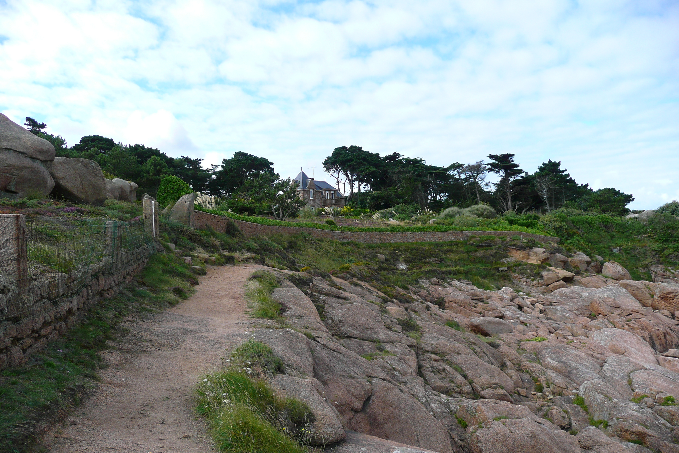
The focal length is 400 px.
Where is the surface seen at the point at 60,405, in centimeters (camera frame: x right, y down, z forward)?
(-262, 168, 380)

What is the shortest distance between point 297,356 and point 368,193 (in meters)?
46.3

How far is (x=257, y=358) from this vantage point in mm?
5004

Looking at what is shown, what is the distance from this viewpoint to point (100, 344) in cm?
562

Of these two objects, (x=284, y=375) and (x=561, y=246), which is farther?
(x=561, y=246)

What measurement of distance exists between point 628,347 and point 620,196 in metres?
45.2

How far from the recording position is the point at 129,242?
9.59 metres

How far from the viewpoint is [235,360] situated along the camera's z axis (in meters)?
4.94

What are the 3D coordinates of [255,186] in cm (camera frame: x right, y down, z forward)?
(-648, -308, 3127)

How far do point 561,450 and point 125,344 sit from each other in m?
7.16

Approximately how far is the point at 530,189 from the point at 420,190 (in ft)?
42.2

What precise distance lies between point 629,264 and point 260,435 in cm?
3326

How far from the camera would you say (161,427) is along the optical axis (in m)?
3.79

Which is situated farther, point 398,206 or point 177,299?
point 398,206

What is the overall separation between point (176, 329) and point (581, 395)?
9159 mm

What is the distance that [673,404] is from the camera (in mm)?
9070

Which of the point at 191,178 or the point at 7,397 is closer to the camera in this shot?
the point at 7,397

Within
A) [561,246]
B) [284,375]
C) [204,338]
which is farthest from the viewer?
[561,246]

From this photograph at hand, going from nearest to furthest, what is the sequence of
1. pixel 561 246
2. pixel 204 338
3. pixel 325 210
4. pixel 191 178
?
pixel 204 338, pixel 561 246, pixel 325 210, pixel 191 178

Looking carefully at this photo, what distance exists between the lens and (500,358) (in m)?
11.1

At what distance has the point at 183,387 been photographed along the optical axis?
4699 mm

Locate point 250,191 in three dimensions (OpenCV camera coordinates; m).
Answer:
(-7.17, -2.79, 32.41)

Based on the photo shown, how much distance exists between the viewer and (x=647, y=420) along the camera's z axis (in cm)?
843
